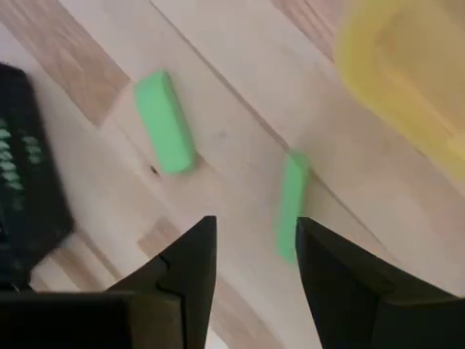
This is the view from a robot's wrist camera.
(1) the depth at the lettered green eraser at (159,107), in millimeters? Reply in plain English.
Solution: Relative to the camera, the lettered green eraser at (159,107) sits at a depth of 181 mm.
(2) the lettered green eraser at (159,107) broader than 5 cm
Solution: no
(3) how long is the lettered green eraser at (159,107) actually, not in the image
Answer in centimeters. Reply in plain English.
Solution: End to end, the lettered green eraser at (159,107) spans about 6.0 cm.
